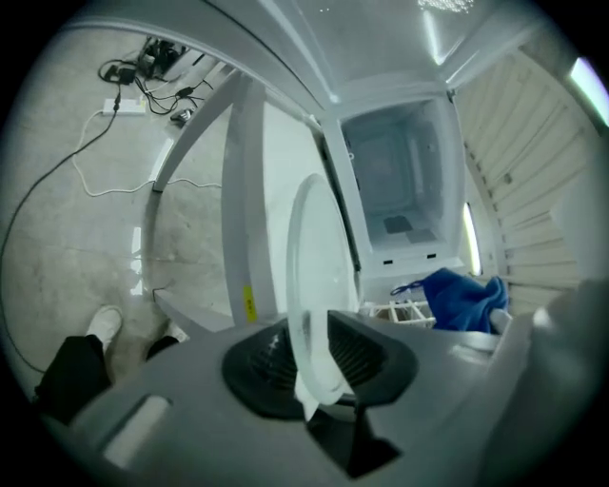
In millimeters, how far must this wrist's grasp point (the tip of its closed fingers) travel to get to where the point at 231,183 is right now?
140

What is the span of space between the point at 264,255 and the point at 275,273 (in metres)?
0.015

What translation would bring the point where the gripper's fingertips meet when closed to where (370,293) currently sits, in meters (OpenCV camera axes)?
(0.146, 0.080, 0.222)

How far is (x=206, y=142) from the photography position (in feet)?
2.251

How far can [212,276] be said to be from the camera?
689mm

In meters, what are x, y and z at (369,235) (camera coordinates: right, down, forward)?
(0.168, -0.015, 0.380)

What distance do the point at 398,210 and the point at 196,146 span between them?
111.8 centimetres

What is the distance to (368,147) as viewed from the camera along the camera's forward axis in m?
0.404

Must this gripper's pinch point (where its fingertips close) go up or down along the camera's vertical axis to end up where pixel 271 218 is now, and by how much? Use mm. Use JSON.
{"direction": "up", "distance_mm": 70}

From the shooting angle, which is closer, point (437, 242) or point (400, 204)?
point (437, 242)

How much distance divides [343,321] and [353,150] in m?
0.506

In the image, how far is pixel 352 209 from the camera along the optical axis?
0.276 metres

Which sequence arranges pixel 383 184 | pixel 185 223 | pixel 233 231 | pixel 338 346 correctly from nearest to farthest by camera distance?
1. pixel 338 346
2. pixel 233 231
3. pixel 383 184
4. pixel 185 223

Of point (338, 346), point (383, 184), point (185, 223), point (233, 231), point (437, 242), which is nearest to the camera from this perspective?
point (338, 346)

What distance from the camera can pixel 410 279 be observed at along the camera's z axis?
27.6cm

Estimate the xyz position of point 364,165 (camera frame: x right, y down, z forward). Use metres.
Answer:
(0.189, -0.260, 0.437)

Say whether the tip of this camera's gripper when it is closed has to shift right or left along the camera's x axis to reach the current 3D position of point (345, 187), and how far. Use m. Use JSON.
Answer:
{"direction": "right", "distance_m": 0.061}

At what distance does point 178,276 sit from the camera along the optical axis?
53.7cm

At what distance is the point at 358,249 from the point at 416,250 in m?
0.133

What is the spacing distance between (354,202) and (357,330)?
0.240 meters

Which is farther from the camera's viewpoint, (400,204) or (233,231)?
(400,204)

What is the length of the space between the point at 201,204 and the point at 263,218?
2.736ft

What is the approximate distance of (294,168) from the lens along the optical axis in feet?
0.474

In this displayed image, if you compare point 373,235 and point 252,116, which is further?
point 373,235

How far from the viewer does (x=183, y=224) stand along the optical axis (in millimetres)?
586

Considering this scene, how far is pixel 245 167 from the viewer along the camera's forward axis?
0.108 meters

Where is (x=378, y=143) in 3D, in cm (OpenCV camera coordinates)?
(22.4, -31.9, 38.6)
